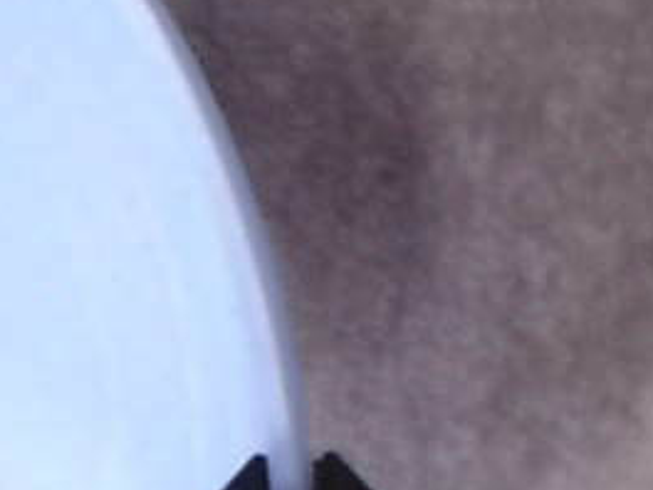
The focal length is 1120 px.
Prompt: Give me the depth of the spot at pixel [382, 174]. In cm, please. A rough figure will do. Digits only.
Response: 20

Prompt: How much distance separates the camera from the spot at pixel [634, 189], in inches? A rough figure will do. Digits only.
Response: 7

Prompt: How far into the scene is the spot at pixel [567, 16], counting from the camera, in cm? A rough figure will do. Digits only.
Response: 19

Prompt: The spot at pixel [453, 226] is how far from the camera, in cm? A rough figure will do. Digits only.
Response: 19

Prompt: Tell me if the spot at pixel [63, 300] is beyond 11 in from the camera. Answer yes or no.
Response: No.

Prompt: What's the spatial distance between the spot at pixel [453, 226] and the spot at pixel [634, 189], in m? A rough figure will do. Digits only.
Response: 0.03

